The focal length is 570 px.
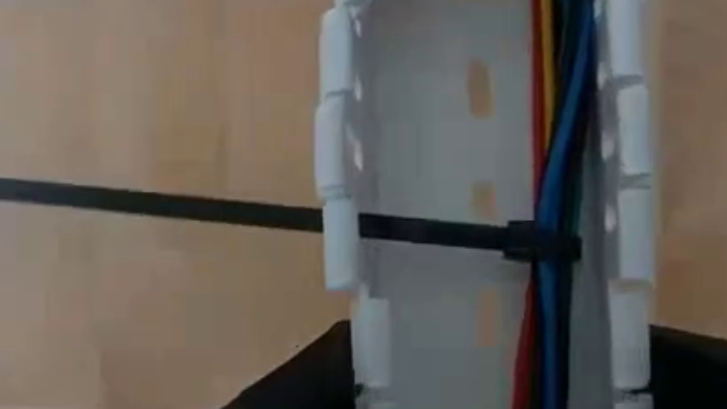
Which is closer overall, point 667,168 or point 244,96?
point 667,168

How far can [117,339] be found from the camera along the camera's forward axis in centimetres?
18.3

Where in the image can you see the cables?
(553,120)

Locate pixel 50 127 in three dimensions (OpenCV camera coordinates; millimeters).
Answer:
(-94, -23, 190)

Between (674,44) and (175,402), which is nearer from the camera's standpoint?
(674,44)

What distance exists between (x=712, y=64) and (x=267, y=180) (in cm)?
12.9

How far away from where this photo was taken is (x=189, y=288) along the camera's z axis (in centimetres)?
17.8

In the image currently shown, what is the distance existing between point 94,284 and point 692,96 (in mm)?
183

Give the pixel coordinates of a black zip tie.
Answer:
[537, 247]

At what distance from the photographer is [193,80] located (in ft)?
0.59

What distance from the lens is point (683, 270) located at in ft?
0.48

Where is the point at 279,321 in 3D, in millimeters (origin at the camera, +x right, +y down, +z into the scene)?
(-24, 35, 171)

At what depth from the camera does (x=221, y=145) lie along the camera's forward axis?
0.18 meters

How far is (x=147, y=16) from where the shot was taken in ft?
0.60

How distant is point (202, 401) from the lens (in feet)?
0.58

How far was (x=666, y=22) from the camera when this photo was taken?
0.15m

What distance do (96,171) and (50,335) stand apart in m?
0.05

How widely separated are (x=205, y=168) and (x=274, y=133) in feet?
0.08
